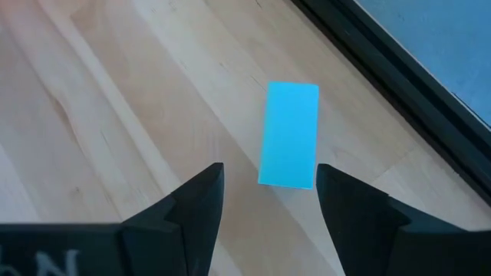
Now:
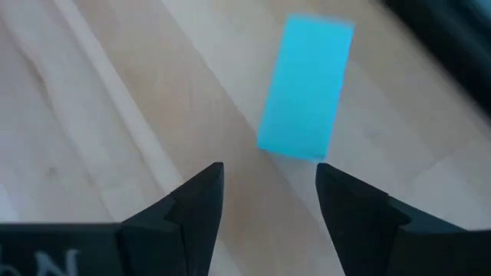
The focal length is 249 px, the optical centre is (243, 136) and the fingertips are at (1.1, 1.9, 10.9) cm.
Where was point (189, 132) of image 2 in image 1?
[196, 162]
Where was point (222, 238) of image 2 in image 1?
[224, 244]
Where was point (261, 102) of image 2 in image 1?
[255, 139]
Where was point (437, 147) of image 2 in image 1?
[385, 158]
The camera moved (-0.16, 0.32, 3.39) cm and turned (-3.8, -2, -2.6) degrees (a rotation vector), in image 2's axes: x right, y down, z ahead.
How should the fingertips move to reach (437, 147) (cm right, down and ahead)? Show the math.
Same point in image 1: (385, 158)
Lens distortion: small
With the camera's turn undone = (385, 158) rotated by (3.8, 2, 2.6) degrees = (395, 148)
Shift in x = 395 - 437 = -42 px
Pixels from centre = 395 - 243 = 152 px
Depth = (focal length * move right - pixels from centre * move ahead) / shift = (249 * (-0.16) - 152 * 3.39) / (-42) = (-39.84 - 515.28) / (-42) = -555.12 / (-42) = 13.2 cm
Right of the camera ~ 10.5 cm
Down from the camera ~ 0.6 cm
From the fingertips = (right, down, depth) - fingertips = (10.5, 0.6, 13.2) - (1.1, 1.9, 10.9) = (9.4, -1.3, 2.3) cm
Is that point where the fingertips would close? no
